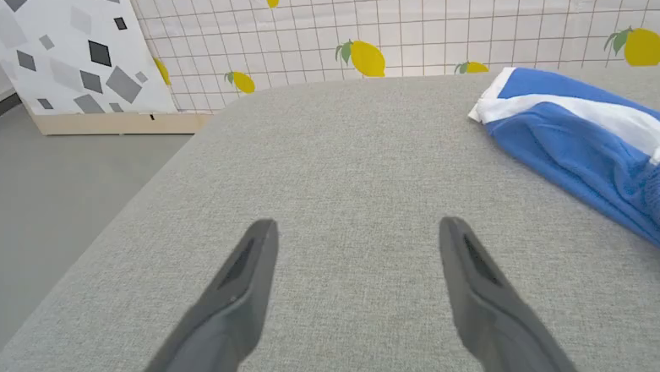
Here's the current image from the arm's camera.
How far does the grey-patterned board at (46, 7) lie from the point of view of this shot? [cm] Tell me briefly.
=> I'd say 108.4 cm.
How far away from the viewer does point (181, 296) sit? [cm] Tell me briefly.
=> Around 26.1 cm.
is point (324, 357) closer than 50 cm to the camera
=> yep
Is point (284, 345) further back in the scene than point (365, 172)?
=> nope
Please determine how far apart point (306, 362) and the grey-patterned board at (46, 7) are. [cm] Tell me briefly.
=> It's about 126.8 cm.
